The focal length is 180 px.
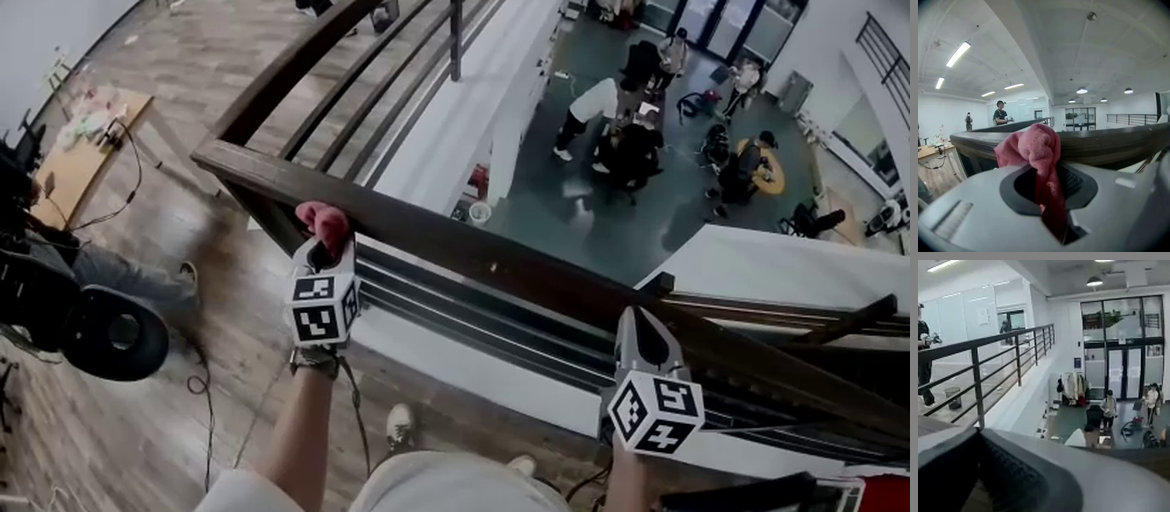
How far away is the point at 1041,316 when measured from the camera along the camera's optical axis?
5265mm

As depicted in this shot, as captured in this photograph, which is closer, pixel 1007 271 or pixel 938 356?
pixel 938 356

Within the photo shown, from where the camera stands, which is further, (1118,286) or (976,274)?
(1118,286)

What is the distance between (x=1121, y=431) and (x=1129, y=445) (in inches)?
29.37

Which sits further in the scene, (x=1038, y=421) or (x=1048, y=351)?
(x=1048, y=351)

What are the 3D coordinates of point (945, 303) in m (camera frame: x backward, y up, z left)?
(-4.402, 2.511, 2.963)

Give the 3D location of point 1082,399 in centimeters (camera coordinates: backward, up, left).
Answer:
(-778.5, -56.8, -161.7)

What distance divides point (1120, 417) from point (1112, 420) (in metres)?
1.76

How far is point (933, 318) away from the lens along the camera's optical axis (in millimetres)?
4603

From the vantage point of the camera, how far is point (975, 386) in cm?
150.3

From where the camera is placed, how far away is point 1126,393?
8020mm

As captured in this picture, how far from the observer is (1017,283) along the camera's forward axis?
5953mm

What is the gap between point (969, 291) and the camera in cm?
423.0

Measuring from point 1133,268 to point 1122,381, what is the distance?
4.55 meters

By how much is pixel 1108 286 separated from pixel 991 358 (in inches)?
257.70

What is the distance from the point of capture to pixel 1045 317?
613.0 cm

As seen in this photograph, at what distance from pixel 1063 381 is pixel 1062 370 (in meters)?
0.49

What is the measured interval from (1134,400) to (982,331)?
7.00 metres

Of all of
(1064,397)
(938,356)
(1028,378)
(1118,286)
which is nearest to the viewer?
(938,356)

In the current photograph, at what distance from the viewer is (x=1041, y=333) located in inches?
193.83

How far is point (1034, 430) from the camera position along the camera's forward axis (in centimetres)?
337.6

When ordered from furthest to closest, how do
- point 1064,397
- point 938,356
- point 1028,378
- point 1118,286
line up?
point 1064,397, point 1118,286, point 1028,378, point 938,356

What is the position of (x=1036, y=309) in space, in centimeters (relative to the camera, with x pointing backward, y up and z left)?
(-460.1, 207.3, 12.6)
